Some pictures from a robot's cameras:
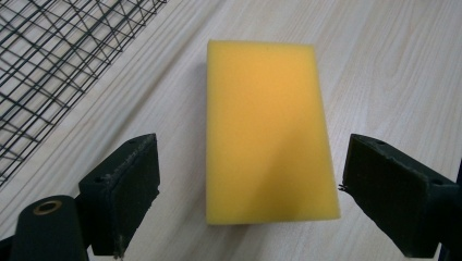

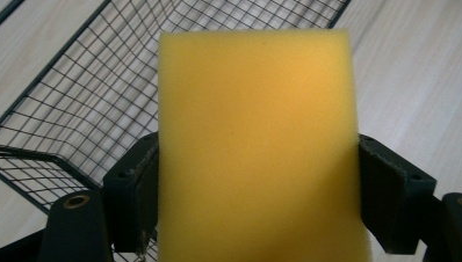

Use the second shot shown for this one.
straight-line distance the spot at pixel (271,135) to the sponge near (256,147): 6mm
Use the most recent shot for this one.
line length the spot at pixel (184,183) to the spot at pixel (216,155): 13mm
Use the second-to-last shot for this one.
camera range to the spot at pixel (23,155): 143mm
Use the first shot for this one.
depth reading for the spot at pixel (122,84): 163mm
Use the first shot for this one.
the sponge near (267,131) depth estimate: 132mm
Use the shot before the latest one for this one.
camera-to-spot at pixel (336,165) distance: 163mm
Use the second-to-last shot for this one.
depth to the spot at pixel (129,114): 158mm
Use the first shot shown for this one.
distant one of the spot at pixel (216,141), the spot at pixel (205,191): the spot at pixel (205,191)
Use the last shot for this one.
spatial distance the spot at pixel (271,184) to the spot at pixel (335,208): 22mm
